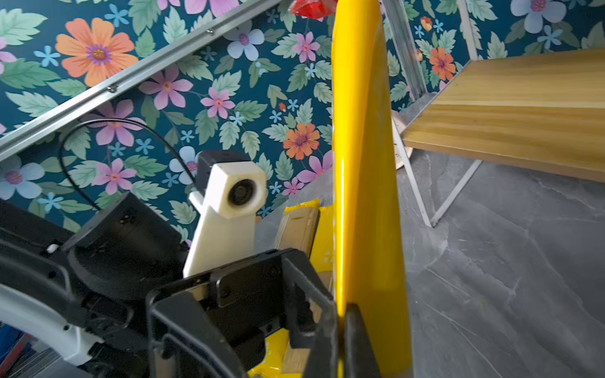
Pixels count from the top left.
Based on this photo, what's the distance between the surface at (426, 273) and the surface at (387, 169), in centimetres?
33.6
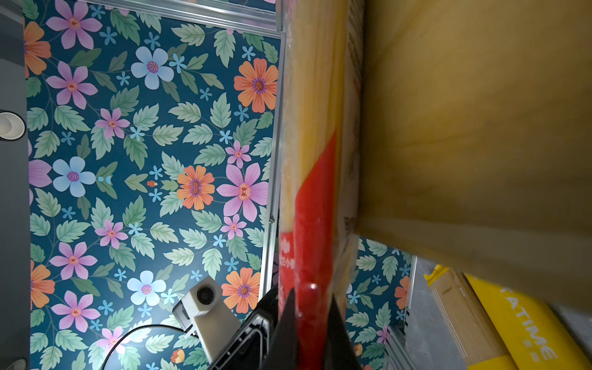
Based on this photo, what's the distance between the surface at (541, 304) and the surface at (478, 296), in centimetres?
9.1
